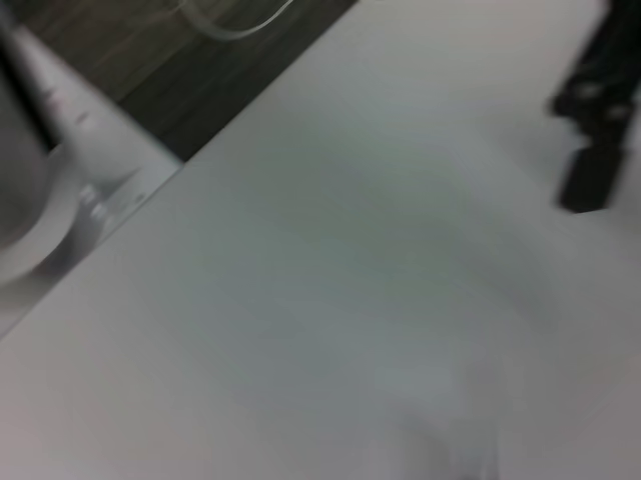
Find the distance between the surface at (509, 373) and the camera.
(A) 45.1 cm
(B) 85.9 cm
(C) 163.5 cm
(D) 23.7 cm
D
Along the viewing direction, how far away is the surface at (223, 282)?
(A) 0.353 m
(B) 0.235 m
B
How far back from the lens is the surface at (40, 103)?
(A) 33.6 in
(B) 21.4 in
B
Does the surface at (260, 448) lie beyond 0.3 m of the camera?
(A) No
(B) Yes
A
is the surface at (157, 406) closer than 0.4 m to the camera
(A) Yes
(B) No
A
